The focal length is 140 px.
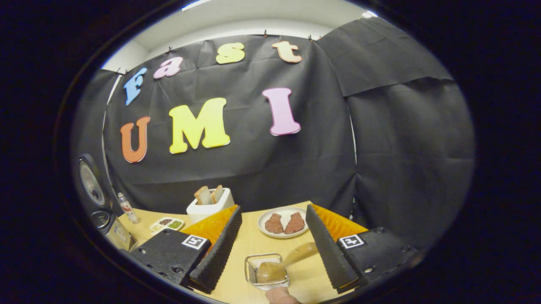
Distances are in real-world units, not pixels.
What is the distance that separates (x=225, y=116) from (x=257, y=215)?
0.580 metres

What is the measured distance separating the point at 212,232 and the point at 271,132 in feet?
2.132

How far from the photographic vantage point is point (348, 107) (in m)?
0.761

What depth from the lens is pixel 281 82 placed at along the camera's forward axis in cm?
71.7

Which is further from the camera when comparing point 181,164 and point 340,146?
point 340,146

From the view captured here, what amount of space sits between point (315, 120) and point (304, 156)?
253 mm

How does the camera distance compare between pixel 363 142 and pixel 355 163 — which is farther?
pixel 355 163

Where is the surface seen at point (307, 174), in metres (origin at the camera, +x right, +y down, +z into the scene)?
(0.206, 0.126, 0.739)

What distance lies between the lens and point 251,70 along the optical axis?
70.2 cm

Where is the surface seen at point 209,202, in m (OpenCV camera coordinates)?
(-0.214, 0.186, 0.408)

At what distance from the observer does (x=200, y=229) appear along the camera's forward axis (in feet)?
0.267

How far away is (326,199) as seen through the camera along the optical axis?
2.523ft

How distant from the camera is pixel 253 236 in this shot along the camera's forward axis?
0.384 m

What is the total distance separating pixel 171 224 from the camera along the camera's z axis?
410 mm

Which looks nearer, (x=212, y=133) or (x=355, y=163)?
(x=212, y=133)

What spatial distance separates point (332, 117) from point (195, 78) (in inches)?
35.52

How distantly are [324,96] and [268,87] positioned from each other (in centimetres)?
36.0

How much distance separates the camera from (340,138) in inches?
29.79

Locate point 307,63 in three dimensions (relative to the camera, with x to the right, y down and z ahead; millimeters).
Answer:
(251, -722, 717)

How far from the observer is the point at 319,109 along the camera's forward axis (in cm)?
74.5

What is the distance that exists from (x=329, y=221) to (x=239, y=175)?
24.25 inches
